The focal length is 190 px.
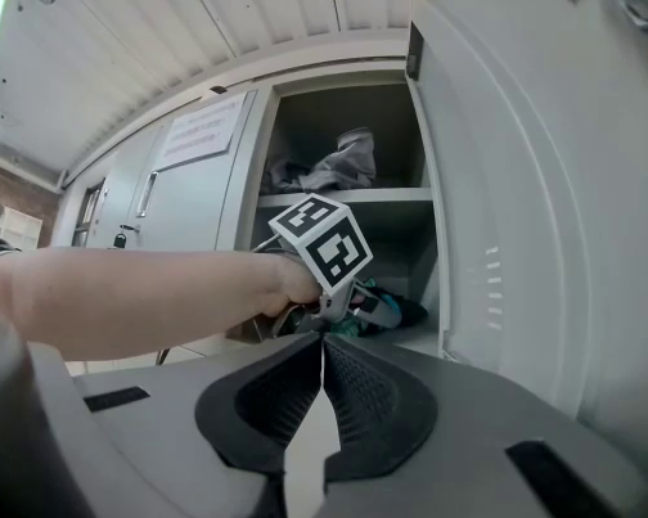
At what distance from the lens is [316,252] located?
17.9 centimetres

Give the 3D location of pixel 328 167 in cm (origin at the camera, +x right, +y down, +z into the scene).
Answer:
(0.6, -13.6, 27.0)

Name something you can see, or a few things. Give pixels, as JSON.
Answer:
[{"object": "umbrella", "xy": [408, 312]}]

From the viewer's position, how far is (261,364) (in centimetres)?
7.5

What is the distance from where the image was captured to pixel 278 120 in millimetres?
338

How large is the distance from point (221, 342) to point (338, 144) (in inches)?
13.29

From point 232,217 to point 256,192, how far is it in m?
0.055

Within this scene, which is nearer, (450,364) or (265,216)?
(450,364)

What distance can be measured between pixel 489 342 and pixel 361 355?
10.1 cm

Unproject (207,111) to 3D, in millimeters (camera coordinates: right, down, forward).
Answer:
(-250, -303, 305)

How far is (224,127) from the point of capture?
28.0 centimetres

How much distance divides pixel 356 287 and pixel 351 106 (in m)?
0.336

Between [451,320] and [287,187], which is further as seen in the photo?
[287,187]

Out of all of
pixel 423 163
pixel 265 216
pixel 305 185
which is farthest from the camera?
pixel 423 163

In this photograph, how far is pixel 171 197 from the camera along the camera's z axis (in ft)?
0.927

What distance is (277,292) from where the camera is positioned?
0.200 metres

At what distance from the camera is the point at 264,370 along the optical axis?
71 millimetres

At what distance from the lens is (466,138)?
0.124 m
